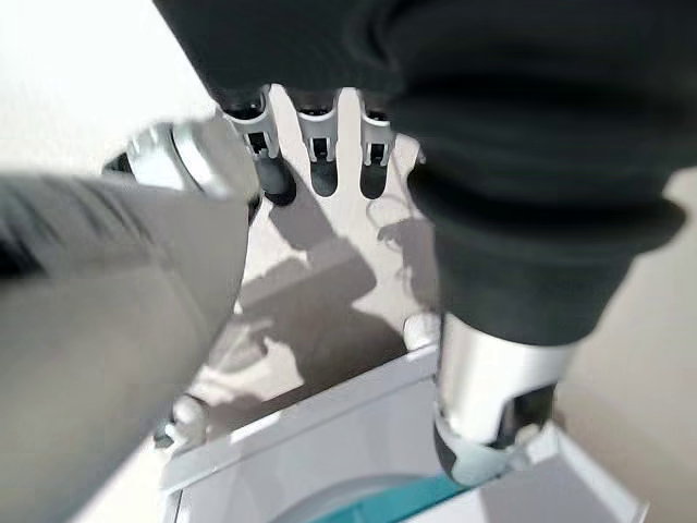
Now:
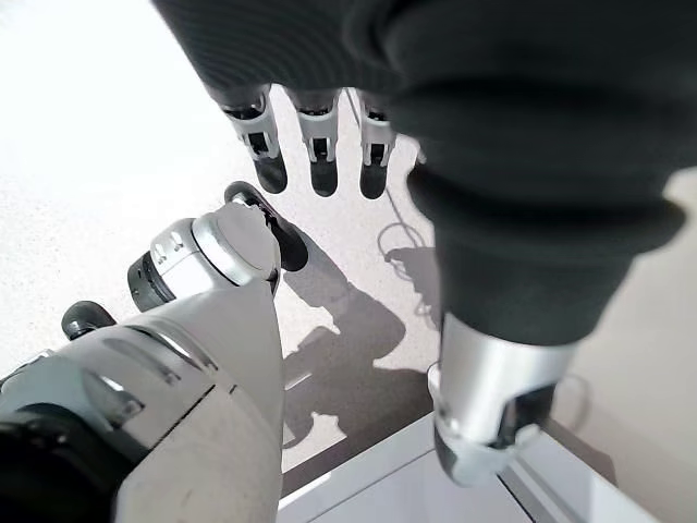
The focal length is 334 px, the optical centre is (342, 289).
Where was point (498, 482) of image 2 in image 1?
hidden
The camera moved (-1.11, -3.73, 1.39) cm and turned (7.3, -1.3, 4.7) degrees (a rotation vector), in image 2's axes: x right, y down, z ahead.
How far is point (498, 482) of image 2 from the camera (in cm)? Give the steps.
In image 1: hidden, so can't triangulate
Depth by eye ≈ 51.8 cm
